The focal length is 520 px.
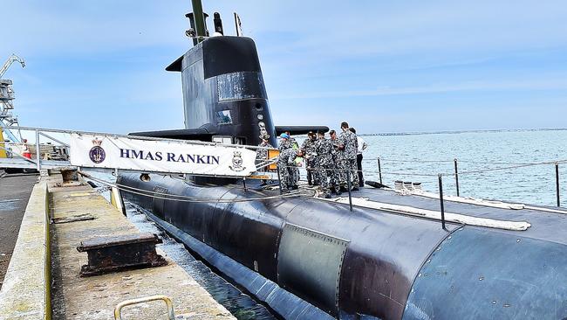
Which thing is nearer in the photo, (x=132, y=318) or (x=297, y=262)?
(x=132, y=318)

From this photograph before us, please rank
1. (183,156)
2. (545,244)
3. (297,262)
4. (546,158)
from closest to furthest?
(545,244) → (297,262) → (183,156) → (546,158)

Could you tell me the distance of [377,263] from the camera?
6598 millimetres

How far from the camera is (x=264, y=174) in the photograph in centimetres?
1248

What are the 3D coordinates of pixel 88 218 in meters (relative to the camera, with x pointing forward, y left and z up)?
(9.04, 3.42, -1.02)

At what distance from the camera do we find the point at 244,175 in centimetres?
1234

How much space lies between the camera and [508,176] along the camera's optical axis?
2886 centimetres

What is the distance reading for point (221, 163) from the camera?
12219 millimetres

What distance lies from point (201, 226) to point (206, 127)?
278cm

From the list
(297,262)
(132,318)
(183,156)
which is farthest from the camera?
(183,156)

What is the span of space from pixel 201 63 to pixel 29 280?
10315mm

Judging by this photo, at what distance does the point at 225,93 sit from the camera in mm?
13570

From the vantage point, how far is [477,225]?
631 cm

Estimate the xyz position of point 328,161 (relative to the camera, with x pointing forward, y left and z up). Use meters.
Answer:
(10.19, -0.89, -0.03)

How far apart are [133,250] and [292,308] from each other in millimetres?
3399

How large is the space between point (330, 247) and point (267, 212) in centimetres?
259

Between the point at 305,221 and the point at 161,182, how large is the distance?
1055 centimetres

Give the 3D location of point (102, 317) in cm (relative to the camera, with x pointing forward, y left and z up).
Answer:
(424, 149, -130)

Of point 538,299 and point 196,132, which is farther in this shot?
point 196,132

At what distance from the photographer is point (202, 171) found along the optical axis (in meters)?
12.1

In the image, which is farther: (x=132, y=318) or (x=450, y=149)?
(x=450, y=149)

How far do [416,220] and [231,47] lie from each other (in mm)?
8318

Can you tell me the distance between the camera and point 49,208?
1095 cm
